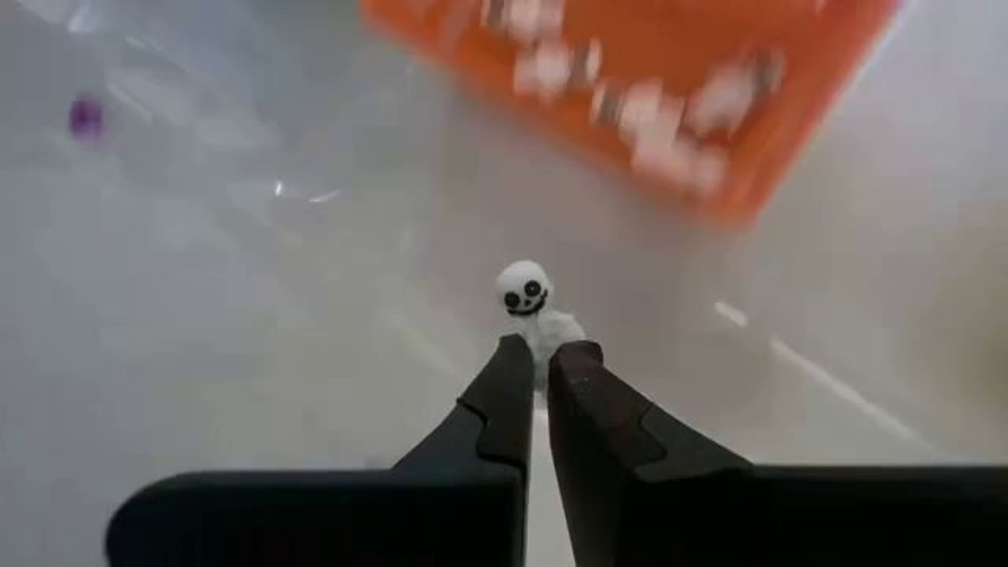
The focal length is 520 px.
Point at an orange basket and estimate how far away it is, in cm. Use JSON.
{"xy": [687, 87], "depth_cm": 20.2}
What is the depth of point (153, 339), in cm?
26.4
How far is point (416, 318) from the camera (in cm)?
22.9
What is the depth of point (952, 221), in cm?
18.2
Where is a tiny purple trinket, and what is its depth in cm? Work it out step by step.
Location: (85, 111)
Opposite edges: (86, 95), (86, 137)
Size in pixels = 137 - 95 = 42 px
Actual size: about 2.5 cm
Distance from the camera = focal length * actual size / size in pixels = 520 * 2.5 / 42 = 31.0 cm
